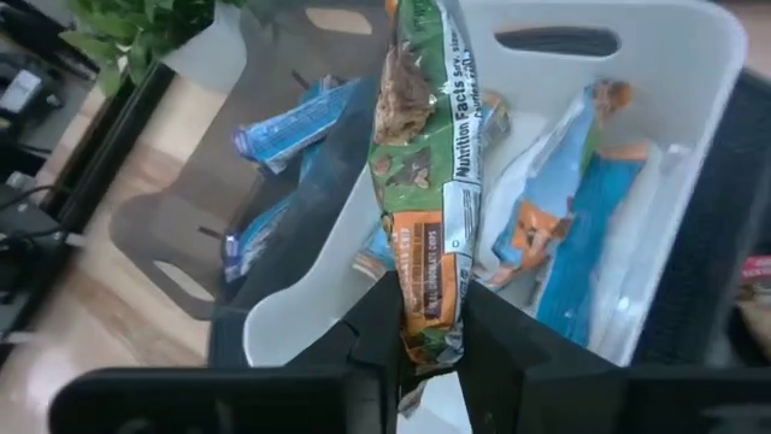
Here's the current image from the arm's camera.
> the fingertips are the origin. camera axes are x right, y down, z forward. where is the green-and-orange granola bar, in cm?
(-0.1, -3.5, -2.1)
